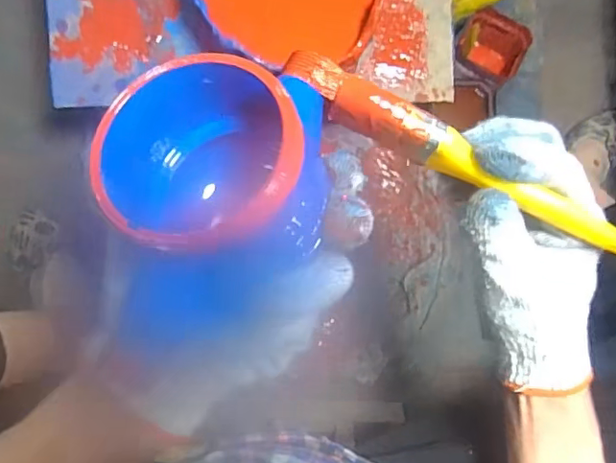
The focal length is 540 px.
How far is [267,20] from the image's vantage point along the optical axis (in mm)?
526

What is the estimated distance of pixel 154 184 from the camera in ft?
0.726

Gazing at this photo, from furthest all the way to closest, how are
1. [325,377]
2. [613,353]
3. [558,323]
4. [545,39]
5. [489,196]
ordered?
[545,39], [325,377], [613,353], [558,323], [489,196]

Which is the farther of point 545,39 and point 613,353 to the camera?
point 545,39

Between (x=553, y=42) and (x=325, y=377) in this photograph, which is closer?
(x=325, y=377)

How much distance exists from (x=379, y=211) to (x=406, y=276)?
0.316 ft

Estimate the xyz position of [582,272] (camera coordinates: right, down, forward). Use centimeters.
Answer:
(14.8, 2.2, 28.3)

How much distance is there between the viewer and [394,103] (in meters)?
0.243

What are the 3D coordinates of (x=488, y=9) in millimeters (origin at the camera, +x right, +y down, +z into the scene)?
(235, -290, 689)

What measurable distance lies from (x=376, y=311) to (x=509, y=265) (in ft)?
1.532

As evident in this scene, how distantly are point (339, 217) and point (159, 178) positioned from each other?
0.074 m

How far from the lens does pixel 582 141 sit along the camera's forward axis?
2.383 ft

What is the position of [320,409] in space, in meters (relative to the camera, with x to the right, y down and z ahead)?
(0.017, 0.231, 0.702)

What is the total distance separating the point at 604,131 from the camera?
29.19 inches

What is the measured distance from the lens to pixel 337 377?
2.332 ft

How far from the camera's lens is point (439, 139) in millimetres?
242

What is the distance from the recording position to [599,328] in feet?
1.440

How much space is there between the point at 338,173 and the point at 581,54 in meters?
0.727

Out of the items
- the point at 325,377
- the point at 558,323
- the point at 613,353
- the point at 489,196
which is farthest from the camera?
the point at 325,377

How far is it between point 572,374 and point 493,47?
1.933 ft

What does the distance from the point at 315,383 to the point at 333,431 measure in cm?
6.5

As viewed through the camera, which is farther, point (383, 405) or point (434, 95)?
point (383, 405)

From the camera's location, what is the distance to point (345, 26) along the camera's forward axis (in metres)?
0.525
